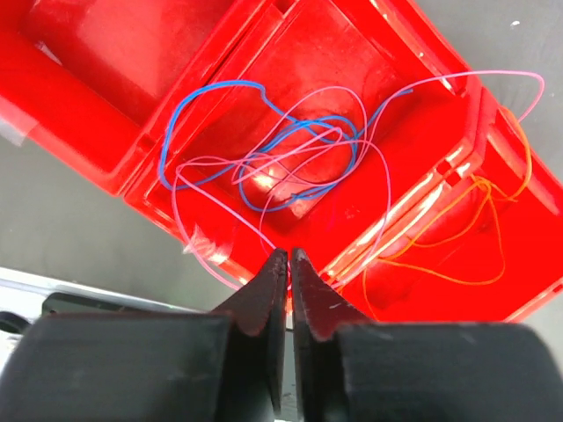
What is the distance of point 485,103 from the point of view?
0.199m

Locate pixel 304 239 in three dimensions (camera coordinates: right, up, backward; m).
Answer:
(0.014, -0.020, -0.250)

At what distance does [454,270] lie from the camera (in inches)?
11.02

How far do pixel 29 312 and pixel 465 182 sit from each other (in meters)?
0.377

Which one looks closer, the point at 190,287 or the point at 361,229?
the point at 361,229

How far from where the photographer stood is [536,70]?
0.238 m

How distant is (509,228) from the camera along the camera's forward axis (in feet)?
0.840

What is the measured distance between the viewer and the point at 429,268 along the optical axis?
0.294 meters

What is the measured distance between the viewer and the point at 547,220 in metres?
0.236

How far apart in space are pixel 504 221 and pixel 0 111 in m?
0.320

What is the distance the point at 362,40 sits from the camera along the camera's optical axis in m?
0.221

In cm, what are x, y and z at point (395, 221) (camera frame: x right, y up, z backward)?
(6.1, -0.5, -19.1)

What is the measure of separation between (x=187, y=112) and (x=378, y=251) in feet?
0.417

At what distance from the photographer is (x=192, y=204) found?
200mm

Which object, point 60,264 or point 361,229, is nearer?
point 361,229

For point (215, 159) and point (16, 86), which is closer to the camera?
point (16, 86)

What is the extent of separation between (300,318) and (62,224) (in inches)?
10.26

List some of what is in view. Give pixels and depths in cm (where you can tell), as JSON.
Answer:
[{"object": "red tray", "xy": [88, 53], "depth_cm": 21.7}, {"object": "pink cable", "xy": [388, 180]}, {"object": "orange cable", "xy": [497, 237]}, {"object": "blue cable", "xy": [220, 86]}]
